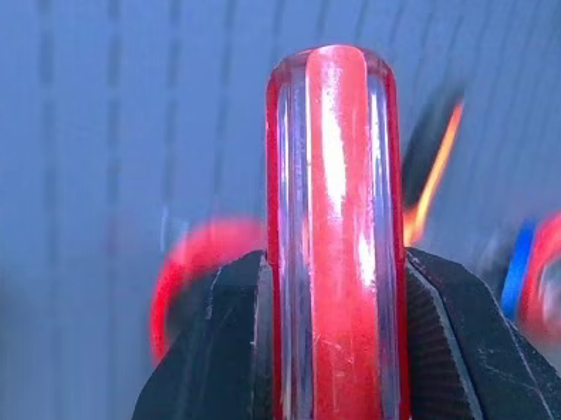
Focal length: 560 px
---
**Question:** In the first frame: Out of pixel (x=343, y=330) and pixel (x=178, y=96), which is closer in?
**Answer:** Looks like pixel (x=343, y=330).

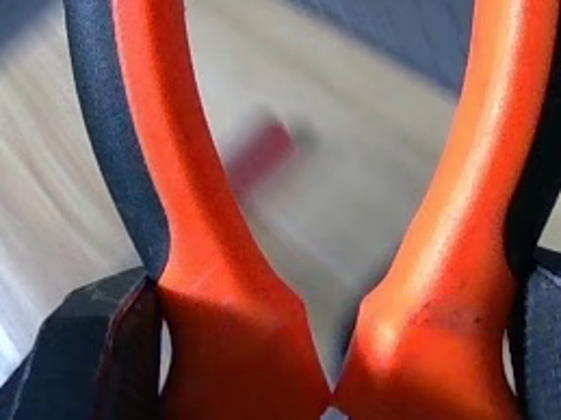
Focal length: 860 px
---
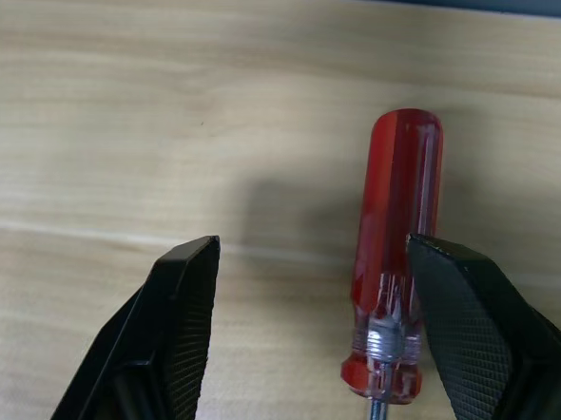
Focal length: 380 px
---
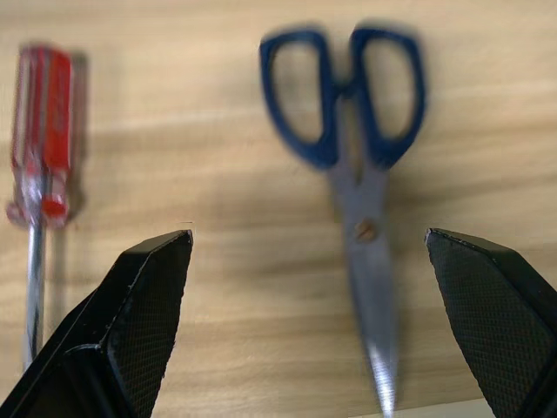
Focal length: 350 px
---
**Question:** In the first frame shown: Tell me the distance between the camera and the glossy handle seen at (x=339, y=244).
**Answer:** It's about 0.087m away.

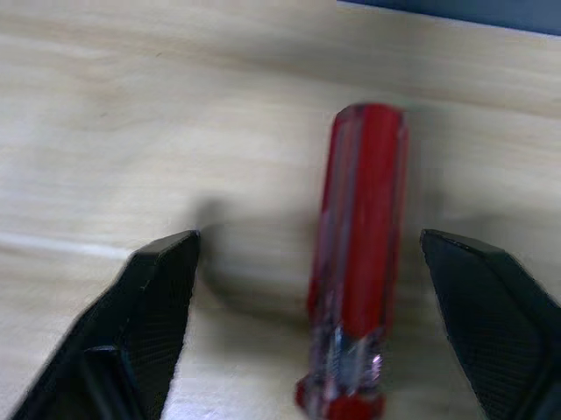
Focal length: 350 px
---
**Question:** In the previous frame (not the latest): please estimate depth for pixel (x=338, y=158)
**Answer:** I'd estimate 0.159m.

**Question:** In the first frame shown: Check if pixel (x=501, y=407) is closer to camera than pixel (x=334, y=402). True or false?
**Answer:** true

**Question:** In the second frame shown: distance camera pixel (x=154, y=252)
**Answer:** About 0.087m from the camera.

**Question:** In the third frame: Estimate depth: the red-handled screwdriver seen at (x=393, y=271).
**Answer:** The red-handled screwdriver seen at (x=393, y=271) sits about 0.105m away.

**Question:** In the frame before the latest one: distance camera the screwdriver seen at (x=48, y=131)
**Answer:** Roughly 0.160m.

